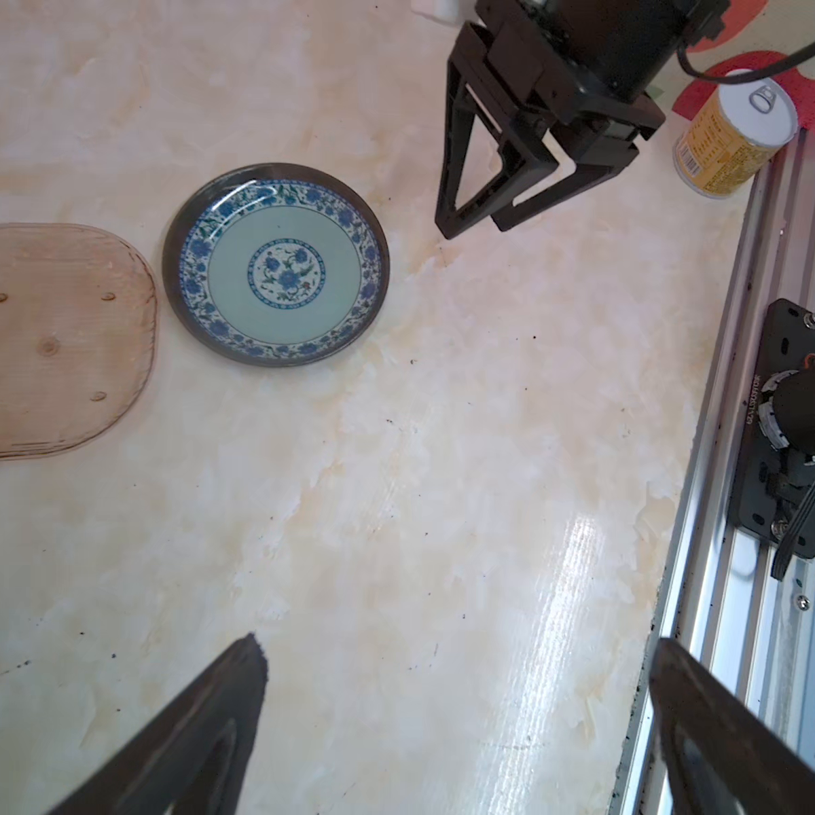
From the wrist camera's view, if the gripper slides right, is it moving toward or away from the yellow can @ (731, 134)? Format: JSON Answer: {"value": "toward"}
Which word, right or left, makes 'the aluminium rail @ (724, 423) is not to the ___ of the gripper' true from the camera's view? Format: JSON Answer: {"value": "left"}
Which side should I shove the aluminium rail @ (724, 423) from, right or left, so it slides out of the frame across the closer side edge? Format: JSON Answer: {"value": "left"}
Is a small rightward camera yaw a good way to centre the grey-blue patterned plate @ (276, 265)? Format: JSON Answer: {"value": "no"}
